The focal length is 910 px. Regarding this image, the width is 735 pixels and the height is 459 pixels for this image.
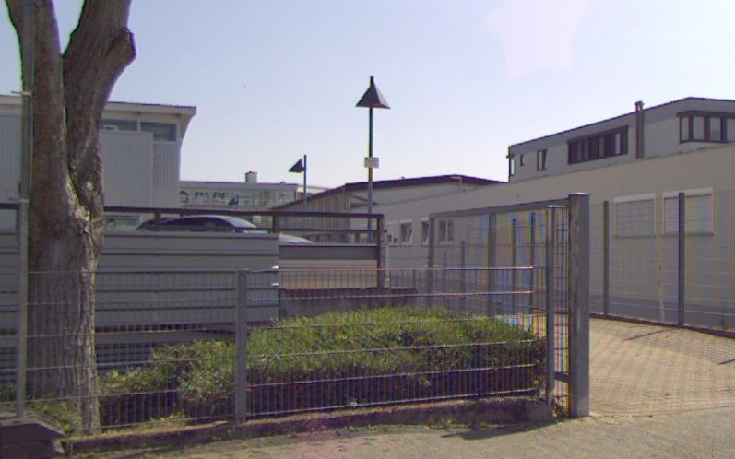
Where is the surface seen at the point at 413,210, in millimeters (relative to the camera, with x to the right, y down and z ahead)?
(2076, -795, 39124)

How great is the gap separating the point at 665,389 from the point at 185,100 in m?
55.5

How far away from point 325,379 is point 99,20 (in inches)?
150

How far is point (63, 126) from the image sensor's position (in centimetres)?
851

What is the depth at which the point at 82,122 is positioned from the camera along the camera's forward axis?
341 inches

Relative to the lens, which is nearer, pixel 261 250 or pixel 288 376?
pixel 288 376

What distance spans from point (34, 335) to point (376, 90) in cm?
1076

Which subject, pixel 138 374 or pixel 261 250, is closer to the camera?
pixel 138 374

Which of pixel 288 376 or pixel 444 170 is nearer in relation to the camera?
pixel 288 376

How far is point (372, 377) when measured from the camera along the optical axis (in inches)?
304

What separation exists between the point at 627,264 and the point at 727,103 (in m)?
41.0

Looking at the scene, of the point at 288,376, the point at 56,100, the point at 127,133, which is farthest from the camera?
the point at 127,133

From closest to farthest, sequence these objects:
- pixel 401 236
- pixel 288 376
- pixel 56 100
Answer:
pixel 288 376 < pixel 56 100 < pixel 401 236

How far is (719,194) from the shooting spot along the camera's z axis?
1815 cm

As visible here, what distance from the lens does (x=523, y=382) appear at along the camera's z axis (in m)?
8.23

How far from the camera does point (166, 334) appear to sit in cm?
1145

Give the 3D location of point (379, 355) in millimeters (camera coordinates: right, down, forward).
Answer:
(119, 1048, 7930)

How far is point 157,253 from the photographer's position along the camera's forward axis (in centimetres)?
1120

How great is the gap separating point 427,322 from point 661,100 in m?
55.4

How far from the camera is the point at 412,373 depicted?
7965 millimetres

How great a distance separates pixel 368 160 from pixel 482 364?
10498 millimetres

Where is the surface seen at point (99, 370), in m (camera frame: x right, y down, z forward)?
(-2.92, 1.49, 10.40)

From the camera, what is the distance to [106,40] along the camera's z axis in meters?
8.59
